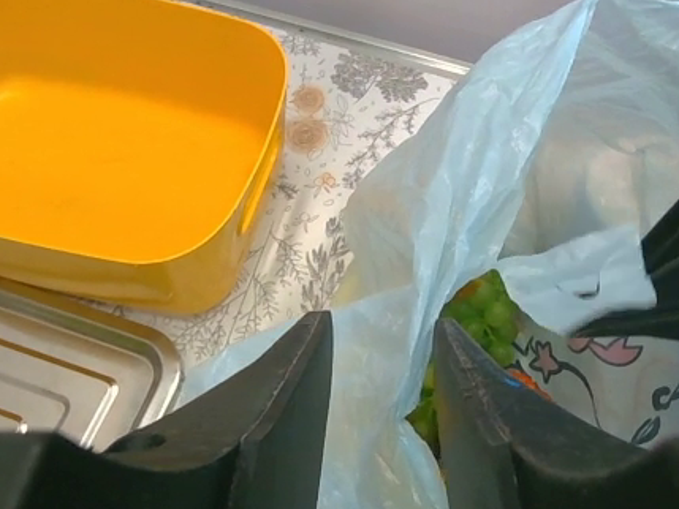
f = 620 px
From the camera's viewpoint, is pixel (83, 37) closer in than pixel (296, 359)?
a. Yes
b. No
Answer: b. No
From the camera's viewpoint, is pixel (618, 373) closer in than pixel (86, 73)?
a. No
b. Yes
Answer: b. Yes
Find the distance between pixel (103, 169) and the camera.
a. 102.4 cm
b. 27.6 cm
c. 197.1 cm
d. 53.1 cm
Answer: d. 53.1 cm
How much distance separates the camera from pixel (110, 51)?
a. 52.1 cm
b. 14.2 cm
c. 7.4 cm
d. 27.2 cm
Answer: a. 52.1 cm
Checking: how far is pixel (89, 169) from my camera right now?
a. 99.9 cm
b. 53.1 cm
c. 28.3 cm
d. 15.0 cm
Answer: b. 53.1 cm
